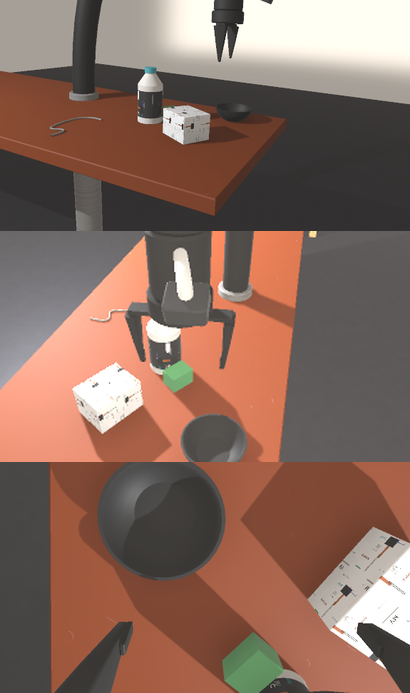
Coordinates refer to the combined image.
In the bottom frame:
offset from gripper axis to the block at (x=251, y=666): 3.1 cm right, then 11.9 cm down
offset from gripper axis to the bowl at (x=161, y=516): 5.4 cm left, then 1.7 cm up
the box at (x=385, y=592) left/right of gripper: right
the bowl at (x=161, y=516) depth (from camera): 31.3 cm
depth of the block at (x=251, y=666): 32.7 cm
